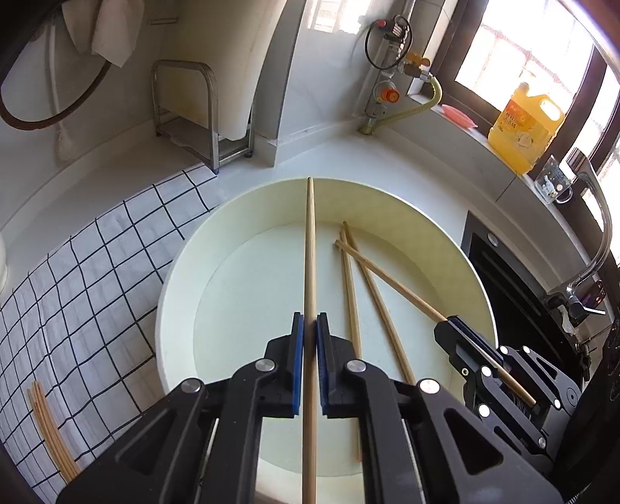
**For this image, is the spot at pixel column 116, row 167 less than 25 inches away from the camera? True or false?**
True.

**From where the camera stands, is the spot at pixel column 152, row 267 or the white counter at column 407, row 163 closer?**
spot at pixel column 152, row 267

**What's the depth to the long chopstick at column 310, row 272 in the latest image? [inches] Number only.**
5.6

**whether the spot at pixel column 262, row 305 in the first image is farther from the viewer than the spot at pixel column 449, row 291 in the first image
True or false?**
False.

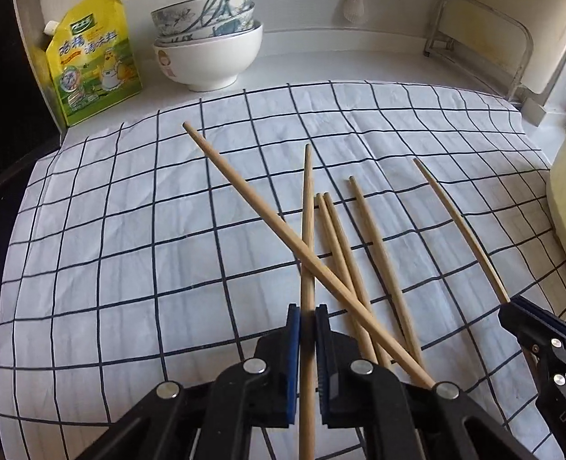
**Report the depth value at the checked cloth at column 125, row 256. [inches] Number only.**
6.9

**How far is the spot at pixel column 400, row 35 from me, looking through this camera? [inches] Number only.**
15.8

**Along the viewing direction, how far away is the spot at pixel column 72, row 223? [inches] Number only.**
7.5

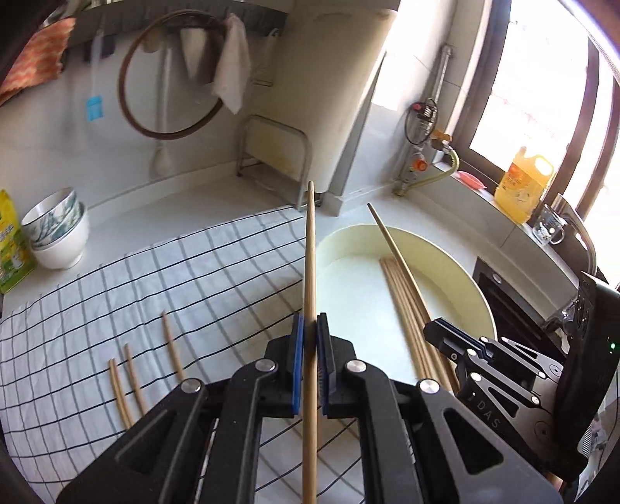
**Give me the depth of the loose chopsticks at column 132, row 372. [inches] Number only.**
7.5

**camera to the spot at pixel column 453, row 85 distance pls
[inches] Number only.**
16.9

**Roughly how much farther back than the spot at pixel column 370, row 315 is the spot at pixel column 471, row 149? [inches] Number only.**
11.7

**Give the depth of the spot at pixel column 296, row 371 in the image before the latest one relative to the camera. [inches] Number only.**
3.0

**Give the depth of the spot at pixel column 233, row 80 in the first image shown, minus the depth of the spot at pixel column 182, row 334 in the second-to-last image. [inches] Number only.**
2.2

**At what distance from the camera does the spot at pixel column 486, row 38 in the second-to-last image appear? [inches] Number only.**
11.7

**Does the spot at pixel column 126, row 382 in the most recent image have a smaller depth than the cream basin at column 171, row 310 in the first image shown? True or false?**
False.

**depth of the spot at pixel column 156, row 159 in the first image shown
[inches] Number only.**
12.5

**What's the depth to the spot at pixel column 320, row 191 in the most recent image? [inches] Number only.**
16.7

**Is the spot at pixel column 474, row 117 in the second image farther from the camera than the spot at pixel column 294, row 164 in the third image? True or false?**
False.

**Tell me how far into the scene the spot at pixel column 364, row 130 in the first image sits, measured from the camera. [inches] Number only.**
19.3

